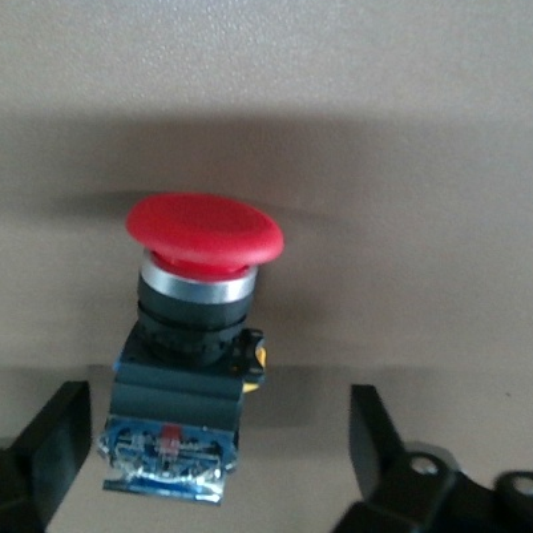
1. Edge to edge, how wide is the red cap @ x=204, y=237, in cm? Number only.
4
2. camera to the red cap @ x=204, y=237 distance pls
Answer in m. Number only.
0.12
